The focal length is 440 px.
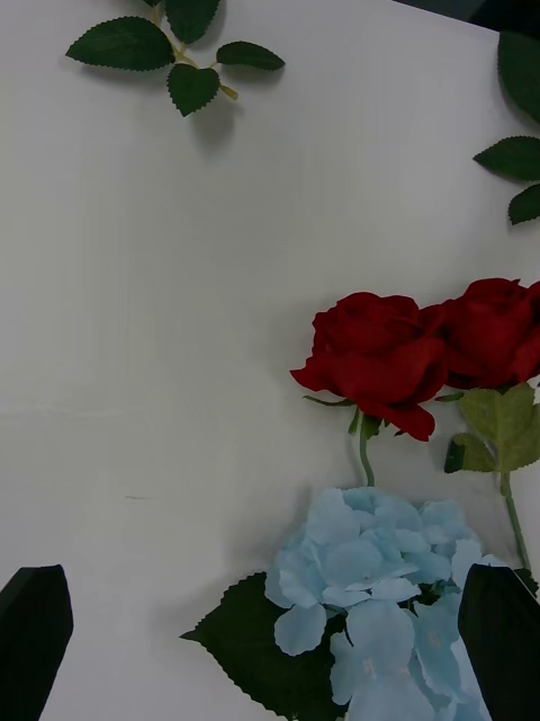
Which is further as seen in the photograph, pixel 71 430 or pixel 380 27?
pixel 380 27

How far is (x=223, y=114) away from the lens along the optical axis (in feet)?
0.903

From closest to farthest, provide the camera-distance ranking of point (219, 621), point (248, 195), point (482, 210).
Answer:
point (219, 621), point (248, 195), point (482, 210)

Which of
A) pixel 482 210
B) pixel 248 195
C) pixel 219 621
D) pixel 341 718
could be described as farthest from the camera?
pixel 482 210

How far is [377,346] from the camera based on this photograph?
9.37 inches

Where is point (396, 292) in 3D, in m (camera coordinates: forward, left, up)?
(0.303, -0.089, 0.047)

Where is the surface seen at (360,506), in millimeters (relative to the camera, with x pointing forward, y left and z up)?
(286, -60, -94)

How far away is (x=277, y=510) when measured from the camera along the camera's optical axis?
0.952 feet

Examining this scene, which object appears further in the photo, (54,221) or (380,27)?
(380,27)

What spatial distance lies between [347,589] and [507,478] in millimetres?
166

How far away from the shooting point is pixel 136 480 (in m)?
0.272

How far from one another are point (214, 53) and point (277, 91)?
1.76 inches

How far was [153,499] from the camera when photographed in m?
0.274

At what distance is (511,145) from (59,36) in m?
0.302

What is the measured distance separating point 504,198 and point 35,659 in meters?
0.363

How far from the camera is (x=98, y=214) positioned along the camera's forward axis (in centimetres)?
26.2

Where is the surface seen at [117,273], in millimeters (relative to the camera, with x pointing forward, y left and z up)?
(266, 90, 53)

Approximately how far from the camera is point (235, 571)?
286mm

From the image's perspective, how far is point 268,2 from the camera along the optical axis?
0.914 ft

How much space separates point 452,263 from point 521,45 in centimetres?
16.2

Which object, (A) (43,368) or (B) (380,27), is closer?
(A) (43,368)

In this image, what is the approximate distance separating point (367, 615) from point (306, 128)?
0.290 m

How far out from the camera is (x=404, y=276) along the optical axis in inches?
11.95
